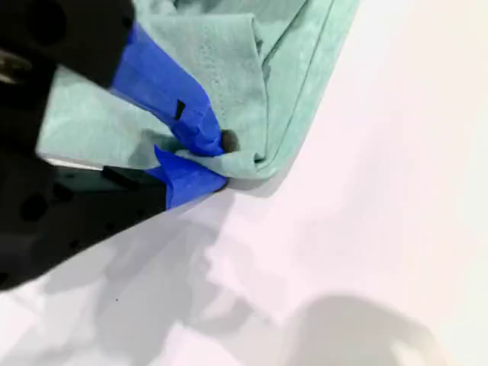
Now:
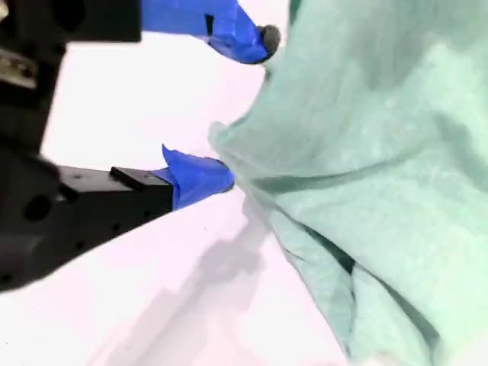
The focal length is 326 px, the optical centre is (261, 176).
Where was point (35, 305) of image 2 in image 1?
out of view
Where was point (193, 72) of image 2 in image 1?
out of view
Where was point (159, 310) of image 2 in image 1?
out of view
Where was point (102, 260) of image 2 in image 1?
out of view
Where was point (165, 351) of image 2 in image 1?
out of view
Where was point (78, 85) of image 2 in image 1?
out of view
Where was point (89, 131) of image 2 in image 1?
out of view
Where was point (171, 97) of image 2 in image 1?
out of view
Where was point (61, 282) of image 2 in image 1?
out of view
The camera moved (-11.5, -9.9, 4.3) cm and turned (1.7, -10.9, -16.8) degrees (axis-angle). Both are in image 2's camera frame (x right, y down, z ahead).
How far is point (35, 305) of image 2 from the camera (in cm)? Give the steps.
Match in image 1: out of view, so can't triangulate
Depth ≈ 25.5 cm
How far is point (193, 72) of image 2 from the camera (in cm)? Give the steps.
Match in image 1: out of view, so can't triangulate
Depth ≈ 29.6 cm
